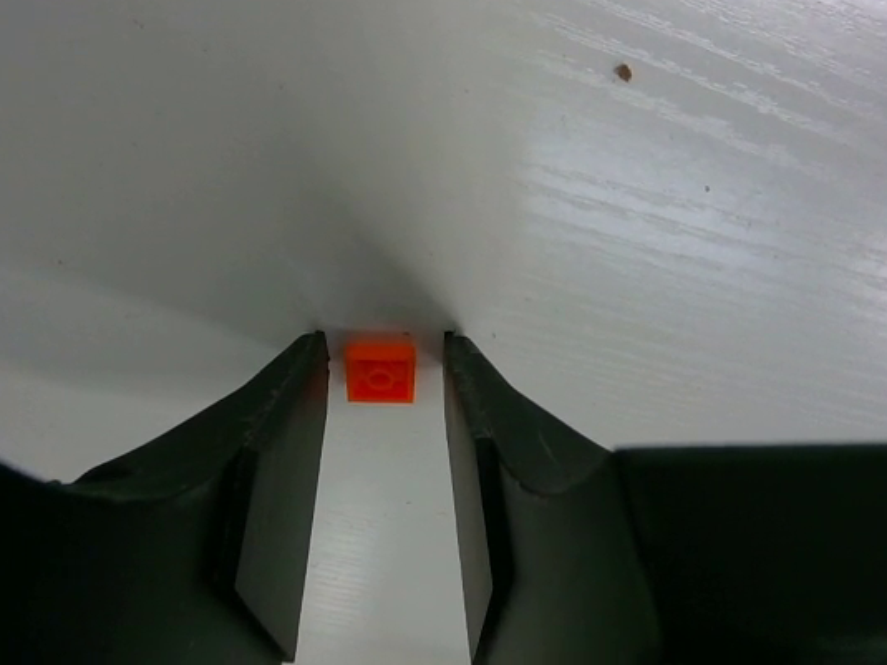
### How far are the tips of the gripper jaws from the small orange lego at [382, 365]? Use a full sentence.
Distance from the claw tips to the small orange lego at [382, 365] is estimated at 0.004 m.

